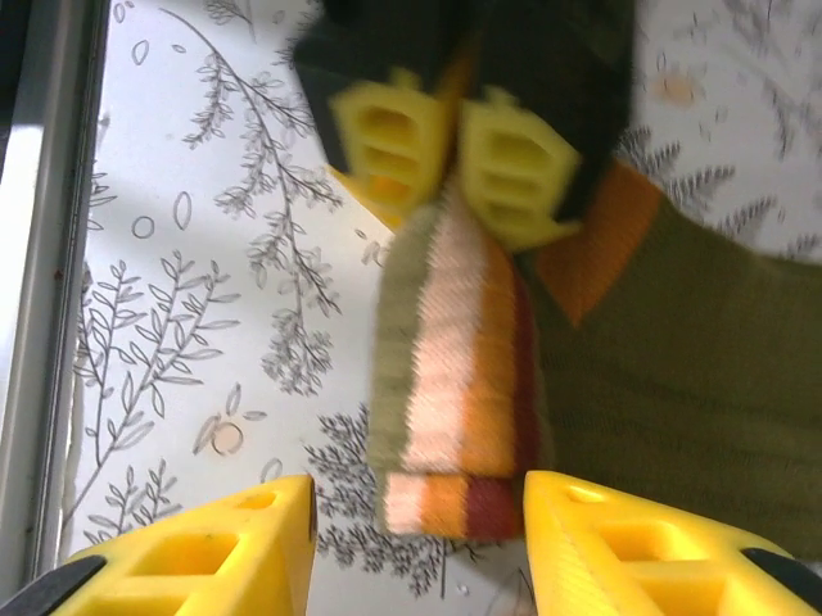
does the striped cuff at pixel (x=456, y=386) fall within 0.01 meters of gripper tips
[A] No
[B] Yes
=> [A]
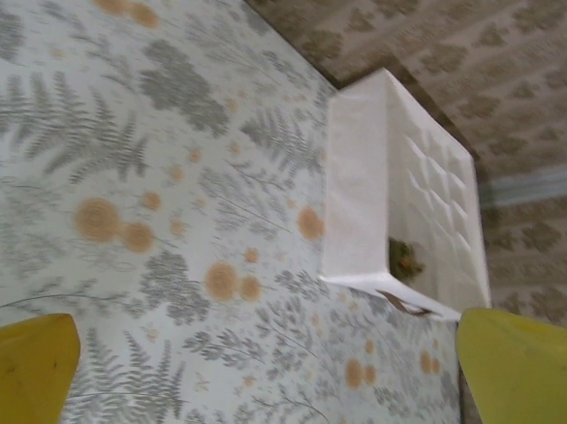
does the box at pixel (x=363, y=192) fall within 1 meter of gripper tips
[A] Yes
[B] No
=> [A]
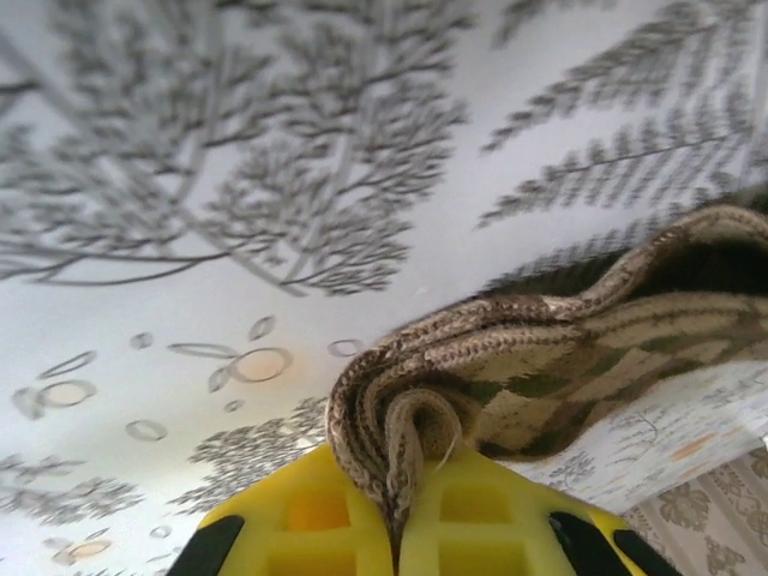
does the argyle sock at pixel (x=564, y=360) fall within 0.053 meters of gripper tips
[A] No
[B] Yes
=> [B]
